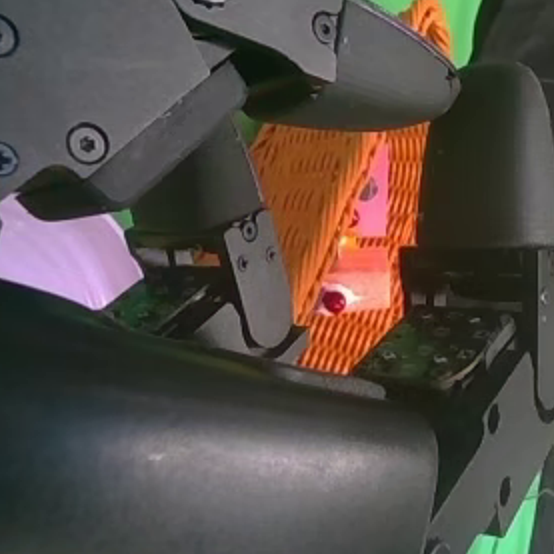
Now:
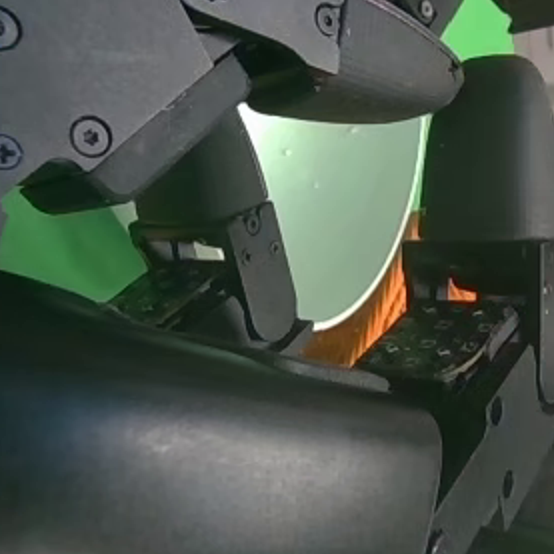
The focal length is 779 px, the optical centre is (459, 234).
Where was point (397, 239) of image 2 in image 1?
hidden
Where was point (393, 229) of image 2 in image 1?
hidden
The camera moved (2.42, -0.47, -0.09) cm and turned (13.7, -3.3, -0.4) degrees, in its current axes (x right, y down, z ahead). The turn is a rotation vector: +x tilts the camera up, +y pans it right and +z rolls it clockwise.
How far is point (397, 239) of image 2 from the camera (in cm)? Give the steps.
Match in image 1: hidden, so can't triangulate
Depth ≈ 41.2 cm
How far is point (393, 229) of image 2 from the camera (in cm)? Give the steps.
Match in image 1: hidden, so can't triangulate
Depth ≈ 41.2 cm
